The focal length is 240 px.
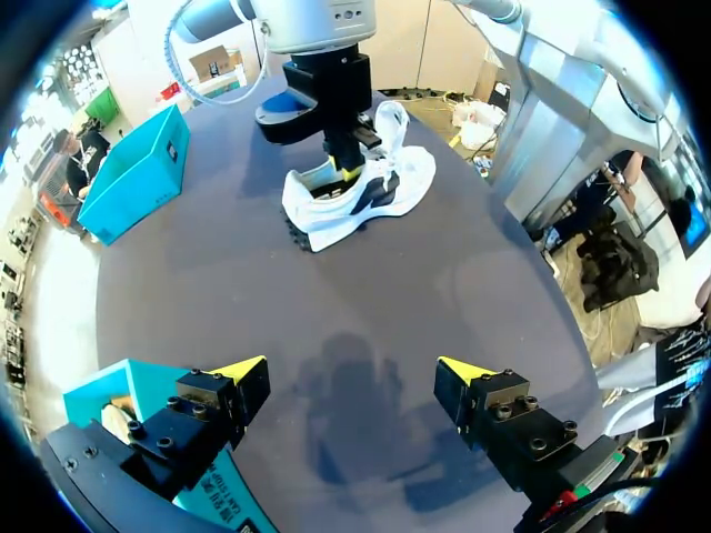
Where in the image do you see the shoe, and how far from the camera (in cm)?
[367,194], 31.8 cm

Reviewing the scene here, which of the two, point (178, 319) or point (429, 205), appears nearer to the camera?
point (178, 319)

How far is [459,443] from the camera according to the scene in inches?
9.36

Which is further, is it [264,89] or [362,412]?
[264,89]

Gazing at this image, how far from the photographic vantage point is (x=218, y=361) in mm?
284

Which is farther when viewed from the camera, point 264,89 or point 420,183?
point 264,89

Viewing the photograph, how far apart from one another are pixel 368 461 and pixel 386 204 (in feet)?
1.23

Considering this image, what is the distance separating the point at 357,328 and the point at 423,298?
105mm

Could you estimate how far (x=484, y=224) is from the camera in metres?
0.39

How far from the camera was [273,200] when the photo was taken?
0.40m

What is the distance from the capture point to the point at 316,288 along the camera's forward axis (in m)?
0.33

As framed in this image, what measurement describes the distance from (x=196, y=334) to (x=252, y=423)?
0.16m

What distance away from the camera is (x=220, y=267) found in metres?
0.35

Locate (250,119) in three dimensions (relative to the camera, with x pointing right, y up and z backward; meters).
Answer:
(-0.310, 0.460, -0.549)

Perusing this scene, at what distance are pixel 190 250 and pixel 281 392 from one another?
30.2 centimetres

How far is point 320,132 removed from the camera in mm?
496

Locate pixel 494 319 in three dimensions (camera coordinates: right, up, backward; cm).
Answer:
(21.9, -7.3, -31.3)

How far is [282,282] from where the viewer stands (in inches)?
13.26
